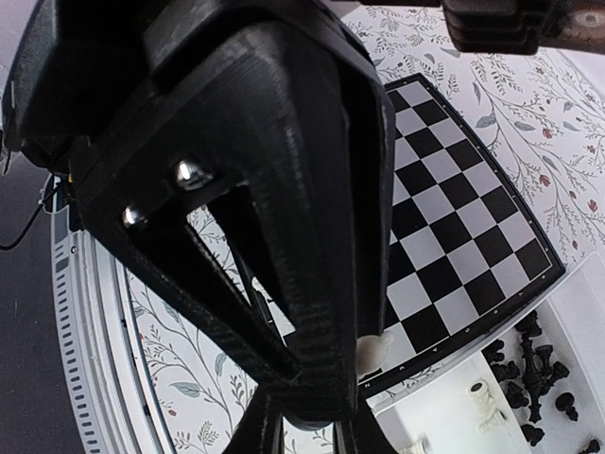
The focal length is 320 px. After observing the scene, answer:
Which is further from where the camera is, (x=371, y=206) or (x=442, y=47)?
(x=442, y=47)

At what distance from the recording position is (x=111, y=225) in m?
0.062

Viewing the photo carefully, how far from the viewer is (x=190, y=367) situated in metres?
0.277

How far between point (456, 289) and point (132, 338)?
32.1 cm

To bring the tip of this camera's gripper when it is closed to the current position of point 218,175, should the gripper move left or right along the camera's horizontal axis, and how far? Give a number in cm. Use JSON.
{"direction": "left", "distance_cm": 1.6}

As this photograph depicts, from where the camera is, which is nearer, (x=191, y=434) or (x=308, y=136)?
(x=308, y=136)

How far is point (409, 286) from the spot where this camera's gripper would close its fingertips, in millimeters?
190

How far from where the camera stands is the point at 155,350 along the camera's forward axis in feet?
0.944

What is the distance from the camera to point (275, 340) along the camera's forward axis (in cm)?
7.3

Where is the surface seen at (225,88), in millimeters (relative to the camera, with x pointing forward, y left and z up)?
(39, 10, 18)

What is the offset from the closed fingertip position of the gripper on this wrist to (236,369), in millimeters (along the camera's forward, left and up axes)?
(178, 63, -79)

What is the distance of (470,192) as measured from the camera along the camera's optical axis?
283 millimetres

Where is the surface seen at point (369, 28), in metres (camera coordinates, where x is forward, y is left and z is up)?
(0.415, -0.097, 0.293)

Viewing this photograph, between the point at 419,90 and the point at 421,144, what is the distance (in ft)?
0.263

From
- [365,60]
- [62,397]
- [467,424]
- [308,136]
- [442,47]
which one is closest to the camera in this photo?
[308,136]

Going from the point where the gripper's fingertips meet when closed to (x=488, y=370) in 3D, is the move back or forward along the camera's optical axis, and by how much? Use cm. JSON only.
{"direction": "forward", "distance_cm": 12.2}

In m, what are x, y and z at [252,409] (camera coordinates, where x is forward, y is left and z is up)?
(0.073, 0.013, -0.047)

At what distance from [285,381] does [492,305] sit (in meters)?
0.246

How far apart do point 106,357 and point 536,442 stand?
43.2 cm

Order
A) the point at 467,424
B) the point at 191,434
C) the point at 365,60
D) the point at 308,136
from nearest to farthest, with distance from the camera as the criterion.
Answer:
the point at 308,136
the point at 365,60
the point at 467,424
the point at 191,434

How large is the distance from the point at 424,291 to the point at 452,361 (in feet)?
0.213

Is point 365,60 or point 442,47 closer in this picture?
point 365,60

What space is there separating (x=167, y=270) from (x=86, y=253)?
1.208 ft

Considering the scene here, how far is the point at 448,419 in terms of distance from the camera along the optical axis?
225 millimetres

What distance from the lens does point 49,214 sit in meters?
0.378

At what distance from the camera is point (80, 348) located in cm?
29.6

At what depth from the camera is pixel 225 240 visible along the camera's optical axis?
320mm
